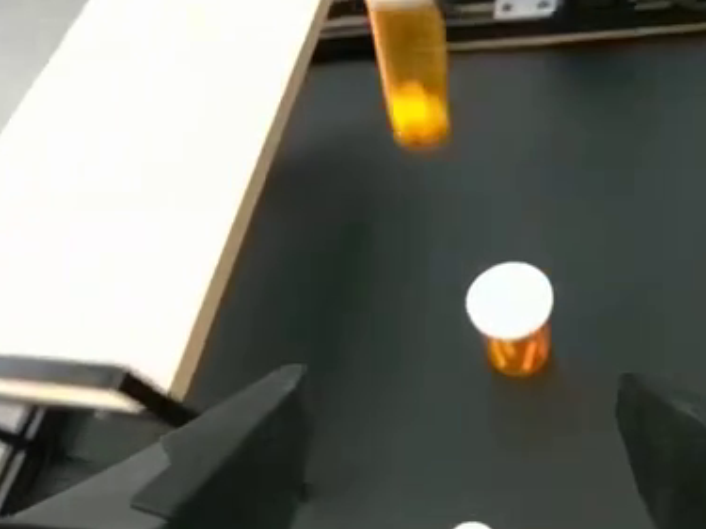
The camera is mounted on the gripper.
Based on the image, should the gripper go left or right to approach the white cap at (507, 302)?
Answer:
right
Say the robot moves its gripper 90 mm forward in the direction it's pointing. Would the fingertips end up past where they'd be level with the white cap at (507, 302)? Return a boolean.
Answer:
false
